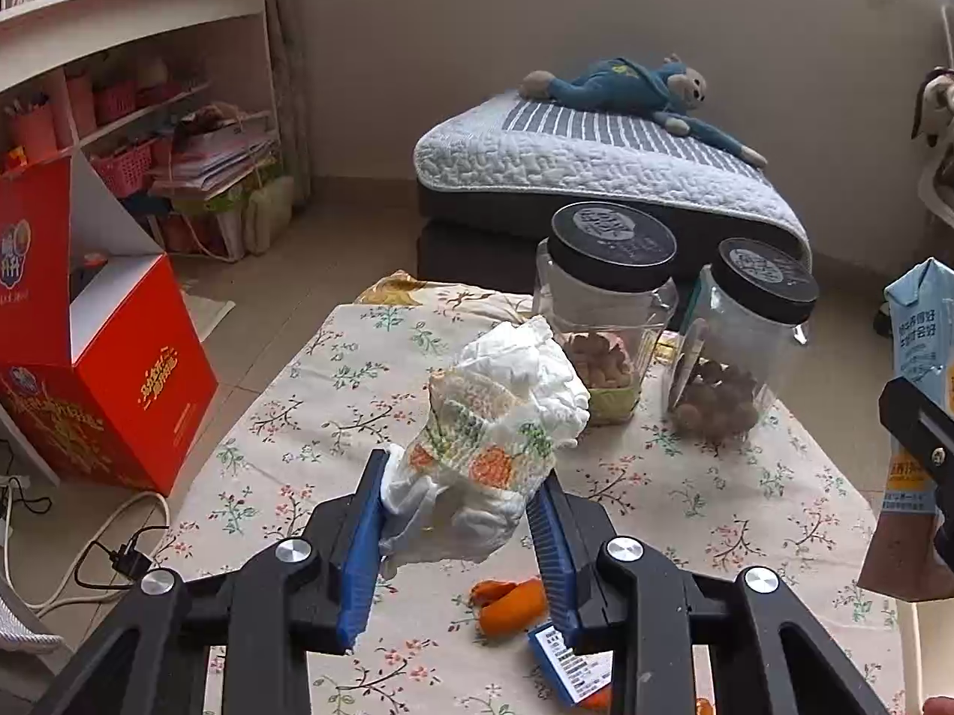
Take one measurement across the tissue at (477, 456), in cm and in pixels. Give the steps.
True size ≈ 2.9 cm
Edge pixels: (427, 421), (531, 494)
Size in pixels = √((531 − 427)² + (494 − 421)²) = 127 px
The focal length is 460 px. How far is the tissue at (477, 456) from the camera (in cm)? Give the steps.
Depth = focal length × true size / size in pixels = 460 × 2.9 / 127 = 10.5 cm
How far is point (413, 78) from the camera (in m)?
1.047
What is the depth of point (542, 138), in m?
0.596
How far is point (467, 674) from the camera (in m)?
0.235
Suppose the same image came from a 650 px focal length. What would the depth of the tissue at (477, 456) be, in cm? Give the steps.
Depth = focal length × true size / size in pixels = 650 × 2.9 / 127 = 14.8 cm
